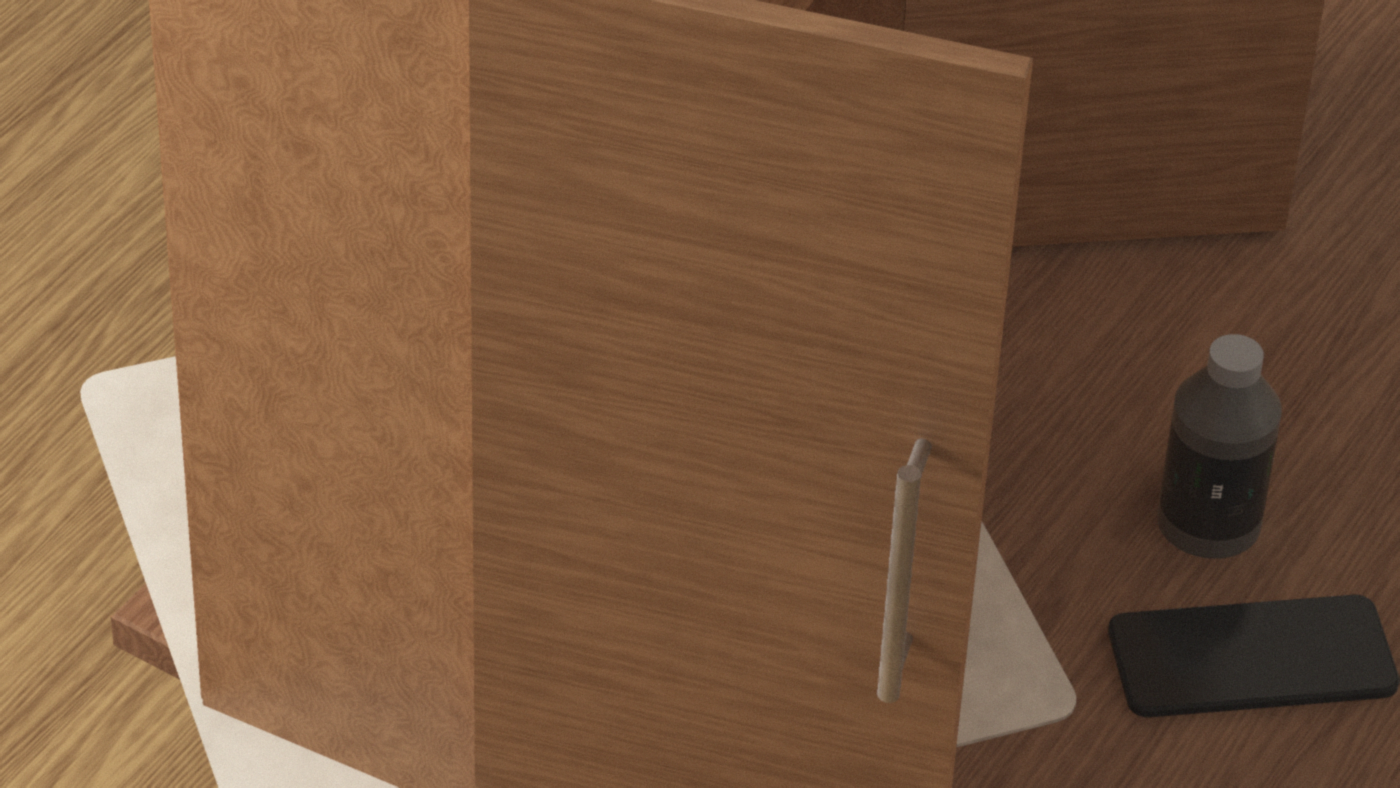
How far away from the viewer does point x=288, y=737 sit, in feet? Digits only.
7.7
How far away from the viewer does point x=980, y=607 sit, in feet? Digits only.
8.0
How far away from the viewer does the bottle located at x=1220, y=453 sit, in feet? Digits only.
7.9
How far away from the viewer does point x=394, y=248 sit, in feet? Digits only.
6.7
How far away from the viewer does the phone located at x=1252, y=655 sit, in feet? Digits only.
7.9
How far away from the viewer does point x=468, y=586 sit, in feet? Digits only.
7.2
